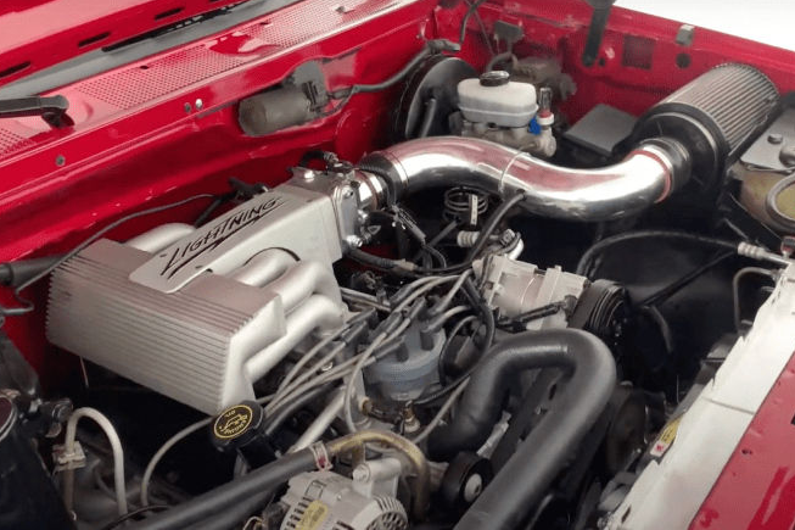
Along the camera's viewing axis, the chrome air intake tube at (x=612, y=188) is 1.88 m out.
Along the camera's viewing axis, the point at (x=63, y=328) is 1.57 m out.
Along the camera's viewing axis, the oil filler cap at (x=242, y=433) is 1.38 m out.
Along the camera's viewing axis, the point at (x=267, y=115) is 1.80 m out.
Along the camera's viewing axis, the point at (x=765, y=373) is 1.46 m out.
